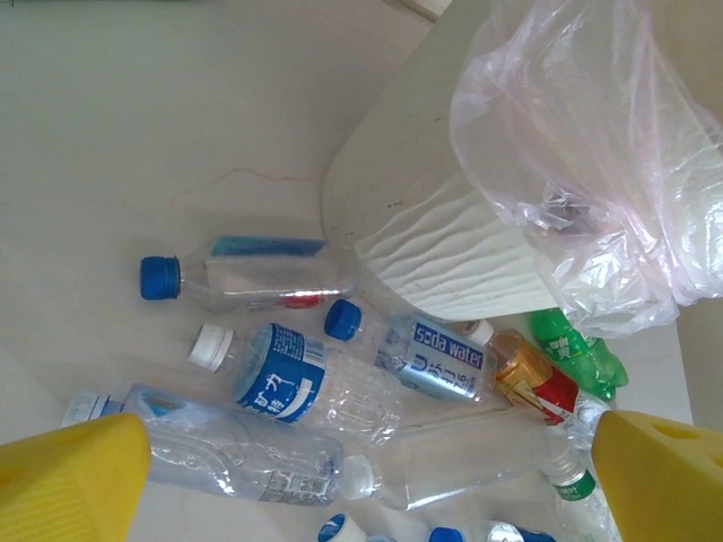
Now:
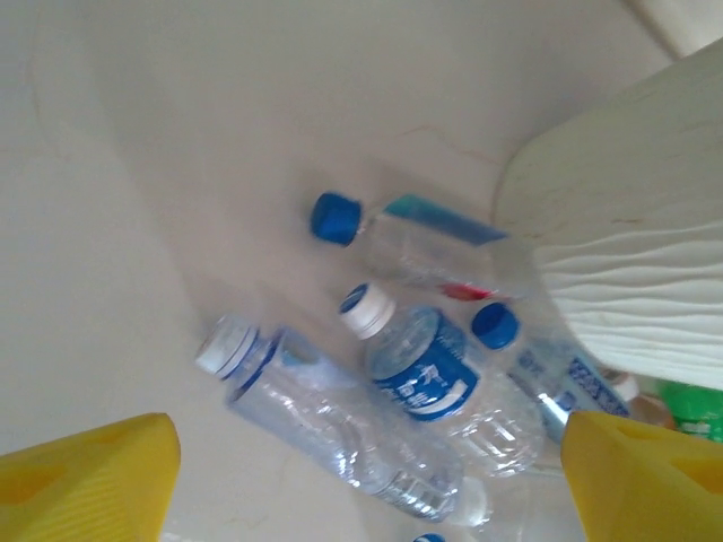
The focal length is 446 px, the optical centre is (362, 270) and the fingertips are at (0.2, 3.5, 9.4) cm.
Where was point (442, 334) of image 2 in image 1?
[276, 345]
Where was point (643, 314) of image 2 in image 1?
[436, 273]
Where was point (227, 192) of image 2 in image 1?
[53, 284]
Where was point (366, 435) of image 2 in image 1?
[231, 452]
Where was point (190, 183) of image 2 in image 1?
[13, 287]
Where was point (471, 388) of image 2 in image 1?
[319, 381]
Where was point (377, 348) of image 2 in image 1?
[232, 374]
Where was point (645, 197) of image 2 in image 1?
[398, 181]
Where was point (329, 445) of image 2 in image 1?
[198, 472]
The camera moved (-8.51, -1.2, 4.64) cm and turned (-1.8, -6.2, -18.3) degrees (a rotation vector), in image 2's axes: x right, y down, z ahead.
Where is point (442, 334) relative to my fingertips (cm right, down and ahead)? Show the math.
In image 1: (276, 345)
Lens distortion: small
Without the rotation = (276, 345) rotated by (1.8, 6.2, 18.3) degrees = (308, 307)
Disparity in x = 308 - 442 = -134 px
Pixels from centre = 308 - 362 = -54 px
Depth = (focal length * move right - pixels from centre * move ahead) / disparity = (446 * (-8.51) - (-54) * 4.64) / (-134) = (-3795.46 - (-250.56)) / (-134) = -3544.9 / (-134) = 26.5 cm
Right of the camera = (x - centre x) * depth / focal length = (442 - 362) * 26.5 / 446 = 4.8 cm
Down from the camera = (y - centre y) * depth / focal length = (334 - 270) * 26.5 / 446 = 3.8 cm
Offset = (right, down, depth) - fingertips = (4.8, 3.8, 26.5) - (0.2, 3.5, 9.4) = (4.6, 0.3, 17.1) cm
Would closing now pinch that exact spot? no
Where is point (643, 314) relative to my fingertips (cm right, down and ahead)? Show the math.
In image 1: (436, 273)
Lens distortion: small
Without the rotation = (436, 273) rotated by (1.8, 6.2, 18.3) degrees = (483, 291)
Disparity in x = 483 - 643 = -160 px
Pixels from centre = 483 - 362 = 121 px
Depth = (focal length * move right - pixels from centre * move ahead) / disparity = (446 * (-8.51) - 121 * 4.64) / (-160) = (-3795.46 - 561.44) / (-160) = -4356.9 / (-160) = 27.2 cm
Right of the camera ~ 17.4 cm
Down from the camera ~ 2.7 cm
Offset = (right, down, depth) - fingertips = (17.4, 2.7, 27.2) - (0.2, 3.5, 9.4) = (17.2, -0.8, 17.8) cm
Would closing now pinch that exact spot? no
